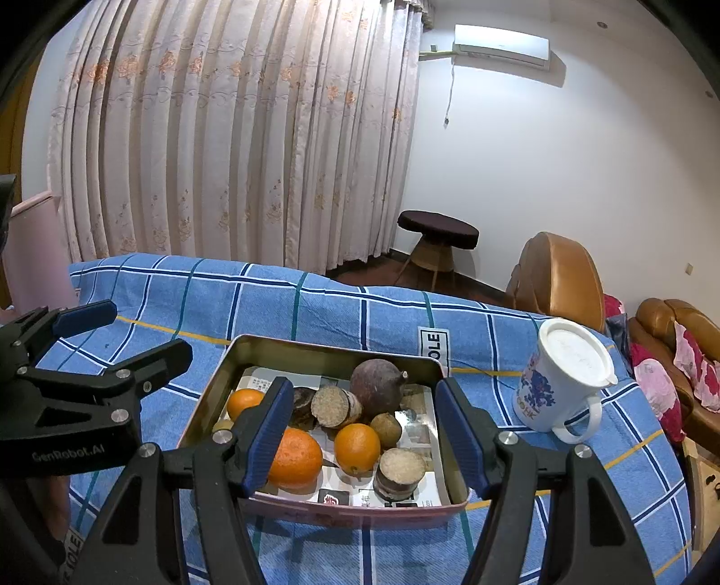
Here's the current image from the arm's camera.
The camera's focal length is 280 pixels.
- the metal tin @ [315, 349] → the purple round fruit @ [376, 386] length: 6.8 cm
- dist the point at [485, 335] to the white lidded mug @ [563, 375]: 12.0 cm
- which nearer the metal tin @ [315, 349] vs the point at [386, 181]: the metal tin @ [315, 349]
